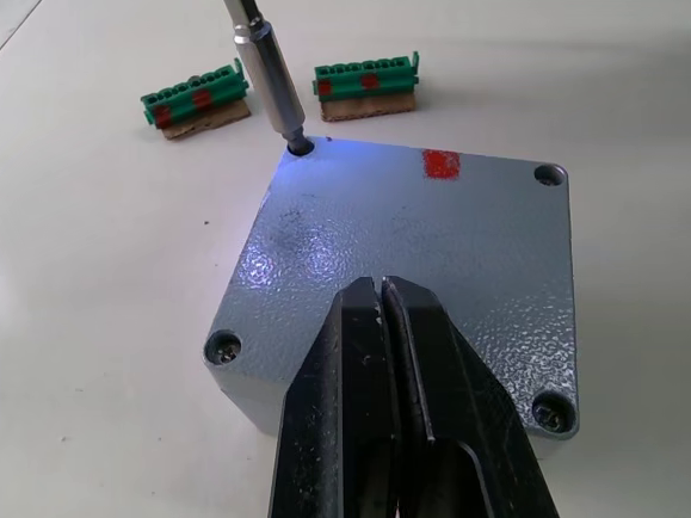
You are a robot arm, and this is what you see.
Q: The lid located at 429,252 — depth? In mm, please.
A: 116 millimetres
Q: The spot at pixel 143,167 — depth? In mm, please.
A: 213 millimetres
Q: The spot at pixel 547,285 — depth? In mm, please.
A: 109 millimetres
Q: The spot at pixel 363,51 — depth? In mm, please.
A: 249 millimetres
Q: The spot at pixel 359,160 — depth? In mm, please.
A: 133 millimetres
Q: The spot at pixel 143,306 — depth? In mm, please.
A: 174 millimetres
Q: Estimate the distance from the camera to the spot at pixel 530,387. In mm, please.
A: 96 millimetres
